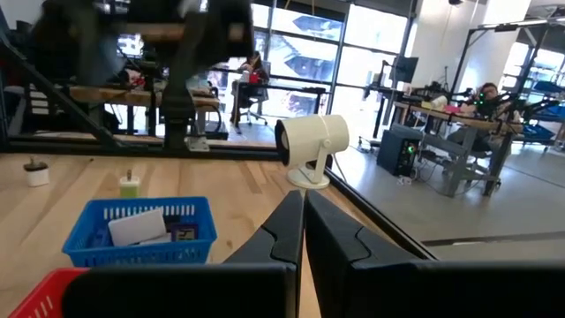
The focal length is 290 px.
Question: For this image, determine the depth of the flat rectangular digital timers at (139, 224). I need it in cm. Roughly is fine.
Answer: 37cm

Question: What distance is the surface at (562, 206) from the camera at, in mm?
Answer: 3146mm

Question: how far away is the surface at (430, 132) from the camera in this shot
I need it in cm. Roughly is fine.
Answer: 345cm

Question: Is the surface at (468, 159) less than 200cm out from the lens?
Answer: nope

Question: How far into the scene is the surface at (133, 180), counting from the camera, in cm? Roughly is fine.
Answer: 50cm

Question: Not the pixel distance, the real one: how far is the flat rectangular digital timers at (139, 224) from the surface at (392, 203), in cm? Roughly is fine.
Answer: 259cm

